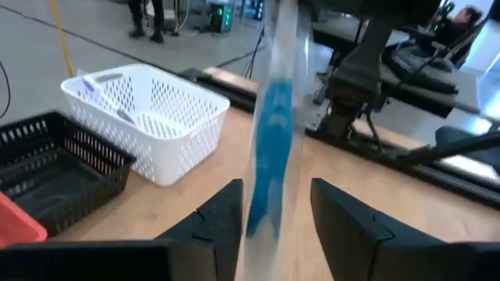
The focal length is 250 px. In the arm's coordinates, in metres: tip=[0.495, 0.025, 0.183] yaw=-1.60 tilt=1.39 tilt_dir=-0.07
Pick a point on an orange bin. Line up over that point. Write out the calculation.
Orange bin: pixel (21, 230)
Where the gripper would land: below the picture
Error right in the picture: about -0.176 m
Error up in the picture: about 0.056 m
Picture right, in the arm's axes = (cos(yaw), sin(yaw)) = (cos(-1.60), sin(-1.60)) = (-0.029, -1.000)
Picture up, in the arm's axes = (-sin(yaw), cos(yaw)) = (1.000, -0.029)
Move = error right * picture right + error up * picture up = -0.176 * (-0.029, -1.000) + 0.056 * (1.000, -0.029) = (0.061, 0.174) m
Target = tip + move = (0.495, 0.025) + (0.061, 0.174) = (0.556, 0.199) m
Length of the move = sqrt(0.061^2 + 0.174^2) = 0.184 m
Lined up before the move (within 0.02 m)? 0.184 >= 0.02, so no
